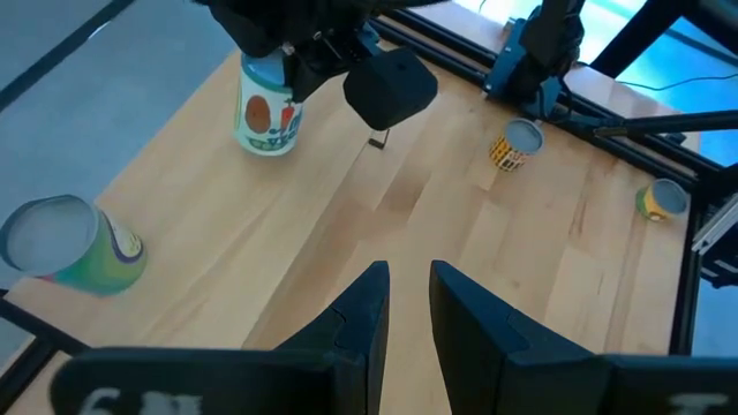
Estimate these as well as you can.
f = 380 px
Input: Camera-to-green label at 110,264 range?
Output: 28.7 centimeters.
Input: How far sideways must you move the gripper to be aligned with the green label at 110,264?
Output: Left: 21.4 centimeters.
